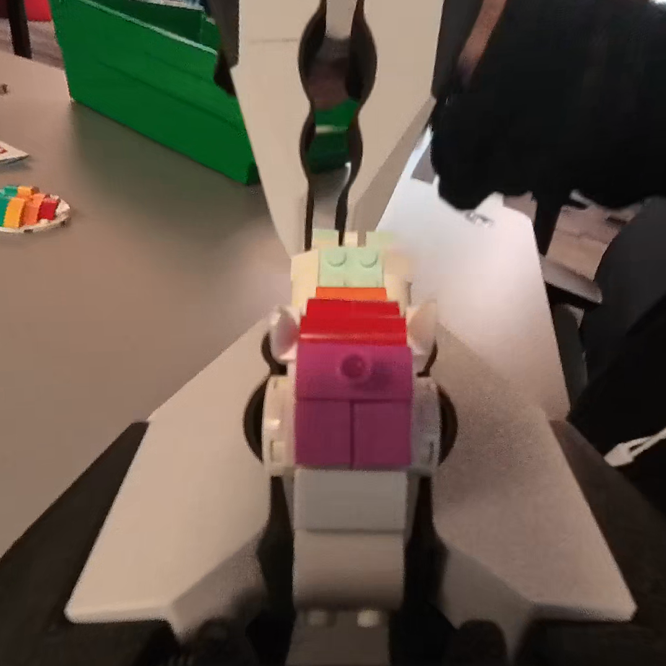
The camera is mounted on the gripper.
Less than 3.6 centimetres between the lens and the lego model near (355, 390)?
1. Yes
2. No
2
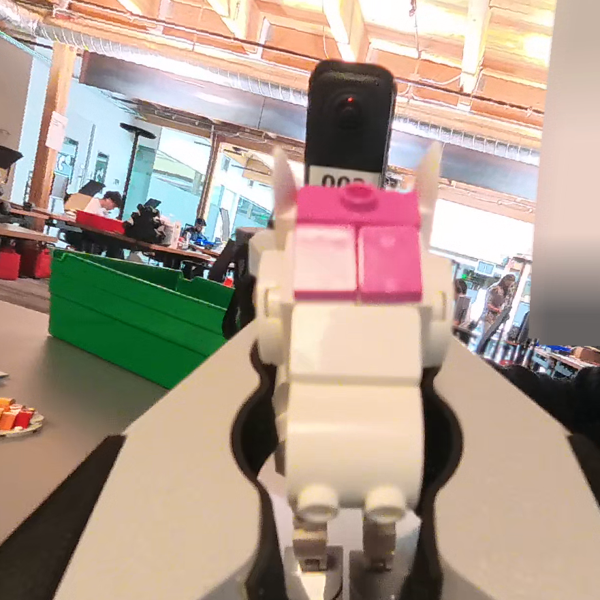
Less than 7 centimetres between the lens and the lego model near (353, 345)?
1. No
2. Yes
1
